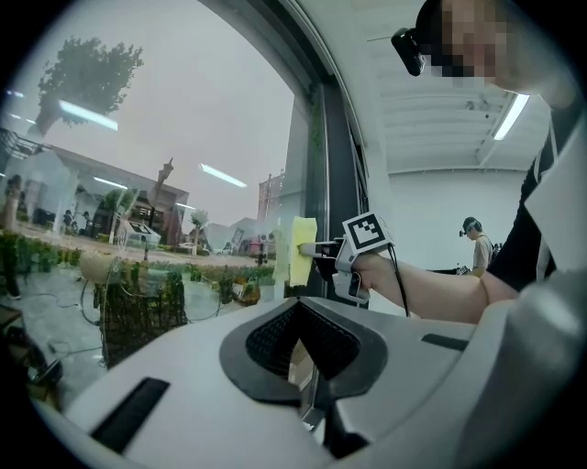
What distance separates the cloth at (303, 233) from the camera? 31.5 cm
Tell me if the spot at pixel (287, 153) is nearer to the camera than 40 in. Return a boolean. true
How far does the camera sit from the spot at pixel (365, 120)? 108.7 cm
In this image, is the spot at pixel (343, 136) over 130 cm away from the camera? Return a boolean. false
